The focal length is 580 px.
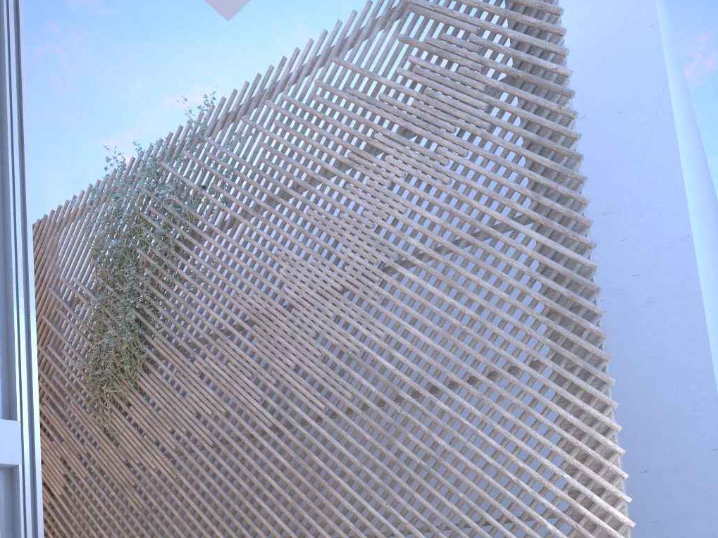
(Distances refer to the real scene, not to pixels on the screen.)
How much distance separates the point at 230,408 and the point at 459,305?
170cm

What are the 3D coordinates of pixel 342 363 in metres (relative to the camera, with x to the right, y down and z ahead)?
(-0.10, 0.53, 3.54)

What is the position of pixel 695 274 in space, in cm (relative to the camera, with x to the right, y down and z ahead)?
(197, 3, 364)

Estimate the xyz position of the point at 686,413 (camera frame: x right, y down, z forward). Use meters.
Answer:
(1.92, 0.79, 3.35)

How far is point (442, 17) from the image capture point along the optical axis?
3.99m

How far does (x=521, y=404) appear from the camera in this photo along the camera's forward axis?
2877mm

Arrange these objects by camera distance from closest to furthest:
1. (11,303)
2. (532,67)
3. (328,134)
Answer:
(11,303) < (532,67) < (328,134)

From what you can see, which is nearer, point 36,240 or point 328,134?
point 328,134

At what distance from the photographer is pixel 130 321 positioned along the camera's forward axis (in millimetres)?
4704

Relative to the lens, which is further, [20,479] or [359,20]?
[359,20]

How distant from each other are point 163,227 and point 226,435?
5.86 ft

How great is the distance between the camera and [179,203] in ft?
15.7

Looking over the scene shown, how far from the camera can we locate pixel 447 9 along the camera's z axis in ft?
13.1

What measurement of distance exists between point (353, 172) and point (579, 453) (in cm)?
223

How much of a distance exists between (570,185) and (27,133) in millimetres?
2470

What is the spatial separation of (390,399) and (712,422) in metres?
1.85

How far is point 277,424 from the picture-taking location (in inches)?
143

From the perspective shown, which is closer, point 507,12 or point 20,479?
point 20,479

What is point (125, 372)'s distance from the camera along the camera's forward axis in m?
4.59

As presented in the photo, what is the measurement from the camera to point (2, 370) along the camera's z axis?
7.32 feet

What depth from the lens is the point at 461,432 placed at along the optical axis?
305 centimetres

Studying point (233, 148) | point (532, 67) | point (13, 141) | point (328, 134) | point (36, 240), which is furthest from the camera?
point (36, 240)

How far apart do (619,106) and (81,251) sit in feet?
14.0
